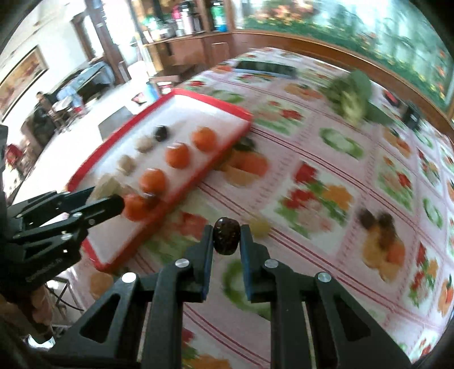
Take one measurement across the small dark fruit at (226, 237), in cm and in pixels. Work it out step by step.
Real size ~ 2.6 cm
Opposite edges: (226, 217), (226, 255)
Apparent size = 255 - 217 = 38 px
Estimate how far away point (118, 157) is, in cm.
26.4
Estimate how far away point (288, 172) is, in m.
0.21
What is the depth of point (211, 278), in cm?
15.9
